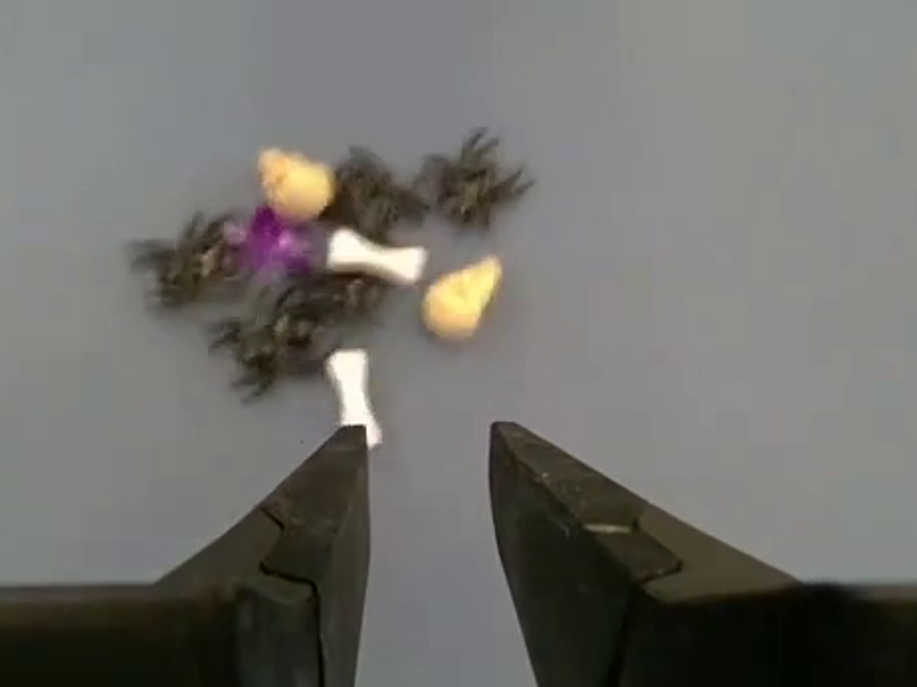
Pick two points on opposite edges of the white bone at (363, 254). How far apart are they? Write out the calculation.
Physical span ≈ 2.5 cm
Edges: (329, 247), (422, 267)
Apparent span = √((422 − 329)² + (267 − 247)²) = 95 px
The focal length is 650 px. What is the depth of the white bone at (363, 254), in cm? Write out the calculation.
Depth = focal length × physical span / apparent span = 650 × 2.5 / 95 = 17.1 cm
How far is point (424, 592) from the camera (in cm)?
15.0
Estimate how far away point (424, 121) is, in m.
0.189
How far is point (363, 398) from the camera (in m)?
0.160
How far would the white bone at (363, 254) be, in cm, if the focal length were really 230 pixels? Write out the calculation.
Depth = focal length × physical span / apparent span = 230 × 2.5 / 95 = 6.1 cm
